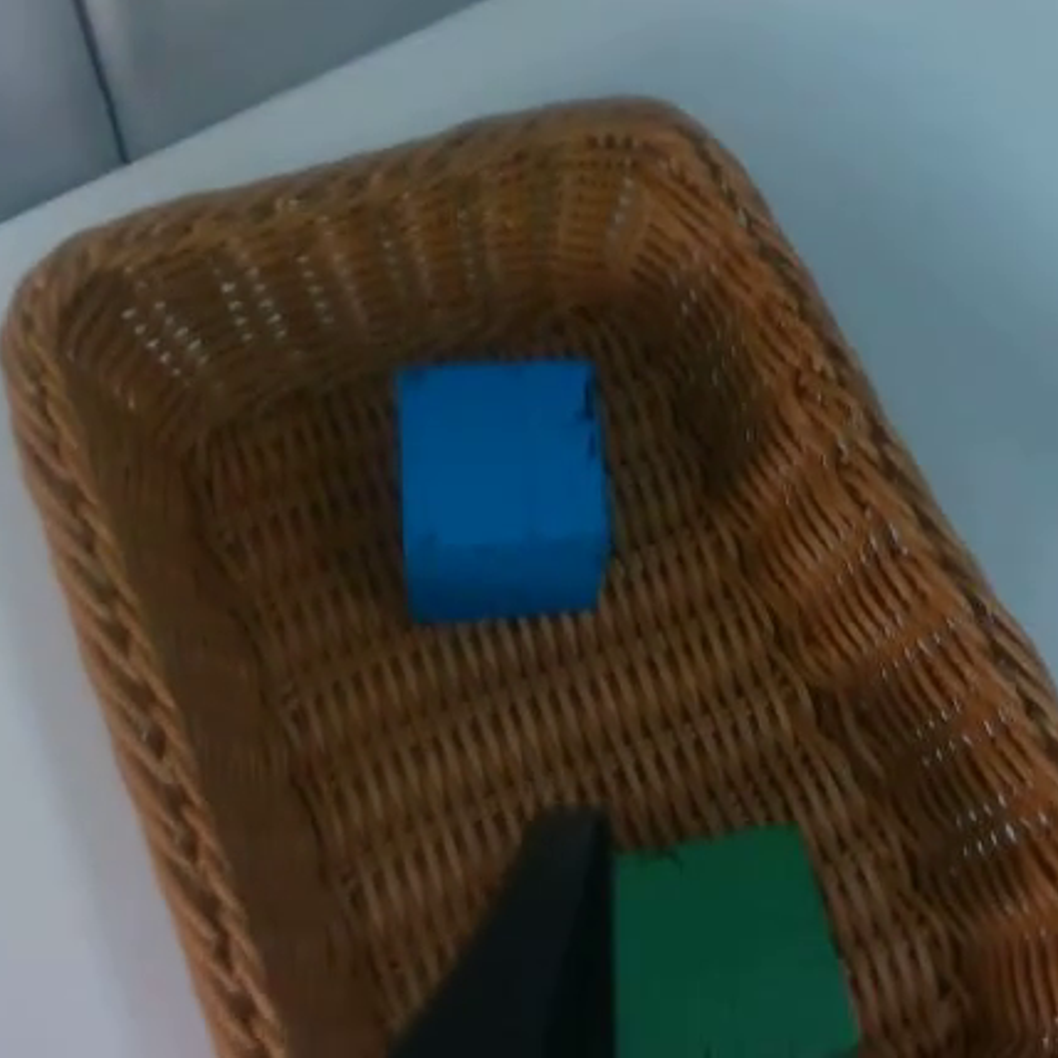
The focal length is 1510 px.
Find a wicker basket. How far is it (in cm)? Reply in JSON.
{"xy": [802, 651], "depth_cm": 40.0}
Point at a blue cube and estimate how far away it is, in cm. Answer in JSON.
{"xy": [498, 438], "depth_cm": 36.6}
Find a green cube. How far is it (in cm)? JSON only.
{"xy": [730, 970], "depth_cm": 31.6}
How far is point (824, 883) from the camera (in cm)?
37.8
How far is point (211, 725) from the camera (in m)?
0.346
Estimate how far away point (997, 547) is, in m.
0.438
